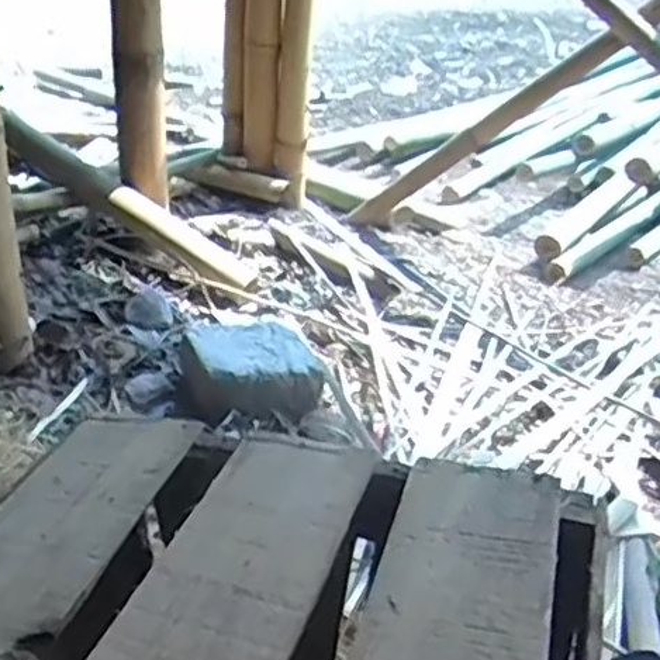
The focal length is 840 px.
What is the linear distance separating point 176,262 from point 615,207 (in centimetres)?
134.6

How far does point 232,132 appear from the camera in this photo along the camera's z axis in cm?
217.2

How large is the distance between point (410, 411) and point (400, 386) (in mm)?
75

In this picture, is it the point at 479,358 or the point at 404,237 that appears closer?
the point at 479,358

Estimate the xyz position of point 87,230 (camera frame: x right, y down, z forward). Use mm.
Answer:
(-533, -220, 1835)

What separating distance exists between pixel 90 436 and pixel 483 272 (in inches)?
60.08

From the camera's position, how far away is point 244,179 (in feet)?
7.16

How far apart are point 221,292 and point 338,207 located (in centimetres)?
69.8

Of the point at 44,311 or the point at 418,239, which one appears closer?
the point at 44,311

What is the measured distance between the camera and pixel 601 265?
6.756 ft

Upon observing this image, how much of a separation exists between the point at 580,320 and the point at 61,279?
1.09m

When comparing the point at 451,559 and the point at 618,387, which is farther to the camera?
the point at 618,387

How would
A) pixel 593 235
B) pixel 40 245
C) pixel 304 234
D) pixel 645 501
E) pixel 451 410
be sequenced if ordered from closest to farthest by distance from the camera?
pixel 645 501 < pixel 451 410 < pixel 40 245 < pixel 304 234 < pixel 593 235

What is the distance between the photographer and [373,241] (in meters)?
2.03

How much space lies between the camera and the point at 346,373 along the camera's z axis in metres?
1.53

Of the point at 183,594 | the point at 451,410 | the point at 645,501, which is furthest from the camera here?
the point at 451,410

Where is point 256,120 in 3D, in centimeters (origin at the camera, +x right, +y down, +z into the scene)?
(-18.6, -53.2, 212.9)

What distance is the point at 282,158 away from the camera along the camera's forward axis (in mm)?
2161

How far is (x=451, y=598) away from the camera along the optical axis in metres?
0.45

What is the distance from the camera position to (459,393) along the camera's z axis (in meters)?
1.49

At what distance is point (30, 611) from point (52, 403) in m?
0.92

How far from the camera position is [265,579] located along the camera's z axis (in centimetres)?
46.1

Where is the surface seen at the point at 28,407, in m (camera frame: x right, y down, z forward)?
(-0.468, 0.120, 1.292)
